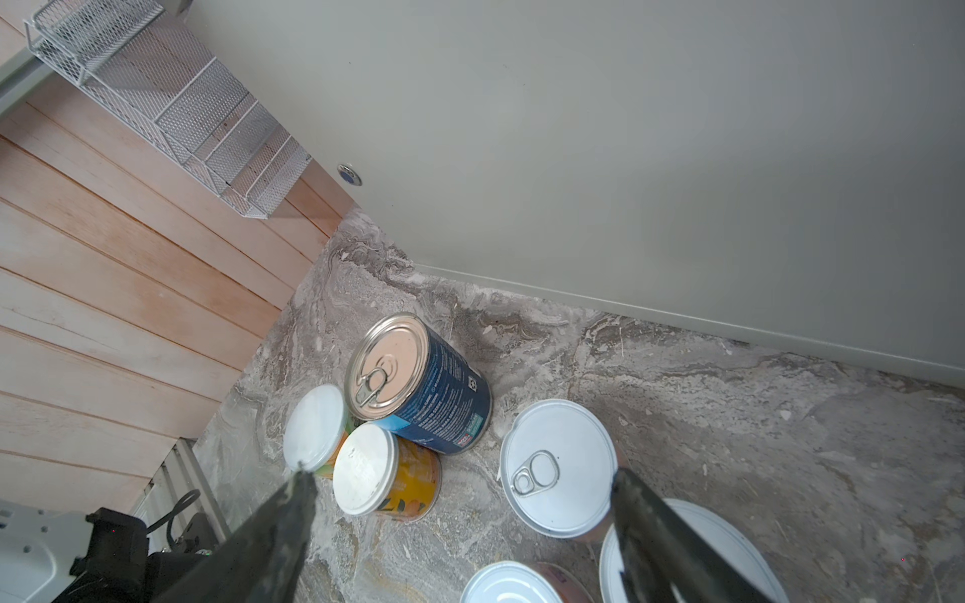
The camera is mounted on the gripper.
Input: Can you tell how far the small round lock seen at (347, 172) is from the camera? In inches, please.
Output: 13.3 inches
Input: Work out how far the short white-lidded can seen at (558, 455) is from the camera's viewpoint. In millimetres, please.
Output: 214 millimetres
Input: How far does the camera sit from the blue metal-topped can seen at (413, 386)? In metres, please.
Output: 0.244 metres
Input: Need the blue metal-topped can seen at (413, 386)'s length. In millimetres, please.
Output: 133 millimetres
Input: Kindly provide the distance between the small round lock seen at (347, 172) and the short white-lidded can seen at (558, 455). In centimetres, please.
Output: 29.9 centimetres
